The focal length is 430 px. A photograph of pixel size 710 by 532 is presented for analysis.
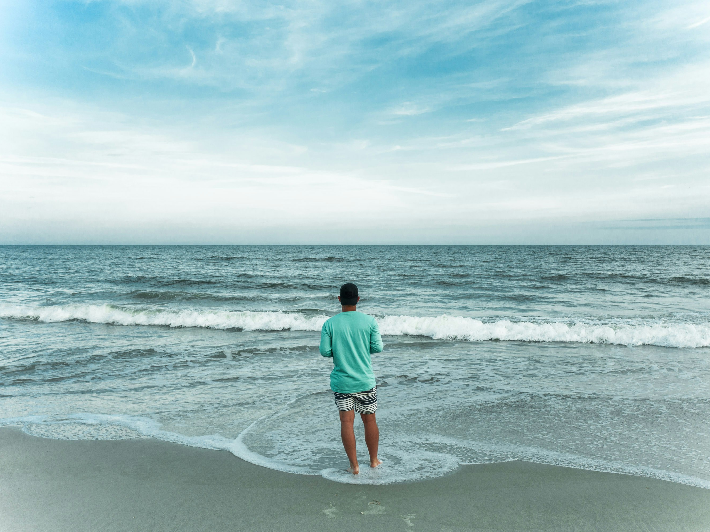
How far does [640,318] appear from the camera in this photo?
14.3 metres

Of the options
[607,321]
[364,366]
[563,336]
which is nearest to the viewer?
[364,366]

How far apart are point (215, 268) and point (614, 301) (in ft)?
104

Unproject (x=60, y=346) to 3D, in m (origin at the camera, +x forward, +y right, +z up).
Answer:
(10.94, -7.41, -2.02)

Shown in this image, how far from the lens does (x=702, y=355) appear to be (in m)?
9.52

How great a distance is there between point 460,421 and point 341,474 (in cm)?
222

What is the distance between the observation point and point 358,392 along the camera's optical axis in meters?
3.99

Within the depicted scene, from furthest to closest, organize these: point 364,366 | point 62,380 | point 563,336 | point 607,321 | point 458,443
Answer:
point 607,321, point 563,336, point 62,380, point 458,443, point 364,366

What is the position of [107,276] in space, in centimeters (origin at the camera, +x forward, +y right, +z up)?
(3139, -1792, -80)

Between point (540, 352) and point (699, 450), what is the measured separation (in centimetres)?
534

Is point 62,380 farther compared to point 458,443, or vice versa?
point 62,380

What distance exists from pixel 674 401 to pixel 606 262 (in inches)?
1687

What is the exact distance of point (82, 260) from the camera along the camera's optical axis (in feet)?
176

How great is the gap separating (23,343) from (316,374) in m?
8.37

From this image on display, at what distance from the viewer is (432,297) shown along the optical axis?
2049cm

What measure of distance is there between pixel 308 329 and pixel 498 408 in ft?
27.4

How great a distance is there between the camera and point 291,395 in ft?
22.8

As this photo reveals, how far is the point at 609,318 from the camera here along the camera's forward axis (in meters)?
14.4

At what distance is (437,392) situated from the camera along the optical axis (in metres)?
7.02

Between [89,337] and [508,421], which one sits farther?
[89,337]

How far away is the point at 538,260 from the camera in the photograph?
1867 inches

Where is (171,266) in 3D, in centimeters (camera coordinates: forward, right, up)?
(4264, -1817, -4)

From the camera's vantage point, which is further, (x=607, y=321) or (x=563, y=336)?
(x=607, y=321)
